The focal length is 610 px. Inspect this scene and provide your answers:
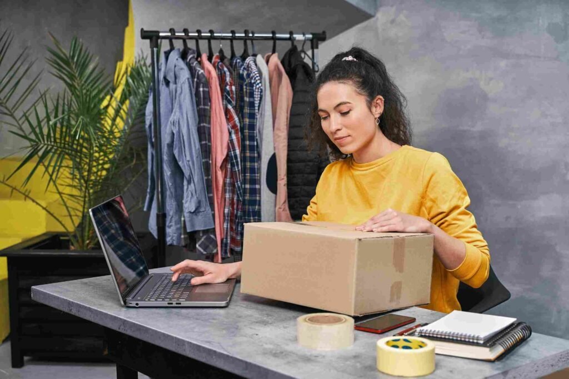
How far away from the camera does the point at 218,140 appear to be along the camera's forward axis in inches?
119

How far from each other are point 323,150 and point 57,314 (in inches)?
72.1

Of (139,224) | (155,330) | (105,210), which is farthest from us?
(139,224)

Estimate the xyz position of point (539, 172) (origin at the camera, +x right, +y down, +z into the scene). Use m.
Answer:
(1.18, -0.08, 2.82)

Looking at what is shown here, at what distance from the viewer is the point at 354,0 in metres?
3.25

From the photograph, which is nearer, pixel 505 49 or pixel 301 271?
pixel 301 271

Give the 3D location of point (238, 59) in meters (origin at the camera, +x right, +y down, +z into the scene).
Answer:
(-0.23, -0.66, 3.12)

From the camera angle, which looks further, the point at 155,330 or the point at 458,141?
the point at 458,141

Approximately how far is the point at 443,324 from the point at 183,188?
2126mm

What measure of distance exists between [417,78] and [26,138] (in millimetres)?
2029

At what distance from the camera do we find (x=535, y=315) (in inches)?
114

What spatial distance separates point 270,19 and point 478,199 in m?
1.59

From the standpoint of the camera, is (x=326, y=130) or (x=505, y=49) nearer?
(x=326, y=130)

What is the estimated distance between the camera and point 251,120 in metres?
3.09

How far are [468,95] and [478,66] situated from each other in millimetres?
143

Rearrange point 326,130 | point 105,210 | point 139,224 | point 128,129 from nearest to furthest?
point 105,210, point 326,130, point 128,129, point 139,224

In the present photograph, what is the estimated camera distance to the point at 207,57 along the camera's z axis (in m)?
3.18

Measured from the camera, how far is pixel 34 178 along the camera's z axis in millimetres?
4516

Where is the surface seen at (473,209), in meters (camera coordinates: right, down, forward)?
(0.94, 0.10, 3.05)

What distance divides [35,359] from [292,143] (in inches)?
70.8

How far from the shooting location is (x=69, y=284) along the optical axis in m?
1.65

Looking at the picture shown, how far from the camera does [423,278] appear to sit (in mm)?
1395

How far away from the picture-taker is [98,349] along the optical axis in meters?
3.14
